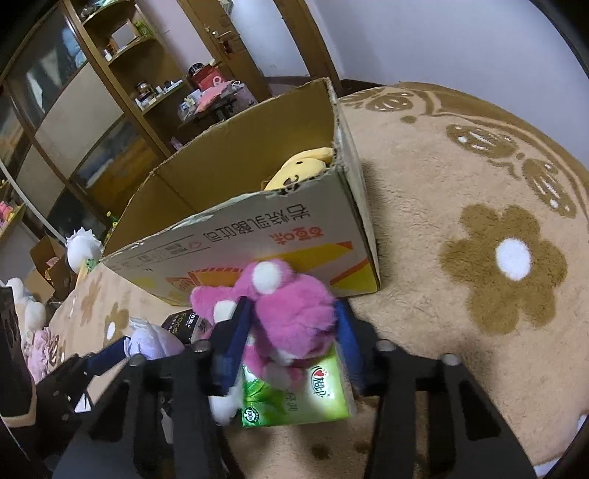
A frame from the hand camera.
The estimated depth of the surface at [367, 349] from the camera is 0.08 metres.
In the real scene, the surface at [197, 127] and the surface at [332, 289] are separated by 1.57 metres, point to point.
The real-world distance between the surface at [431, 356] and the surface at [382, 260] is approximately 0.08 metres.
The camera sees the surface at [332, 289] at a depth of 0.15 metres.
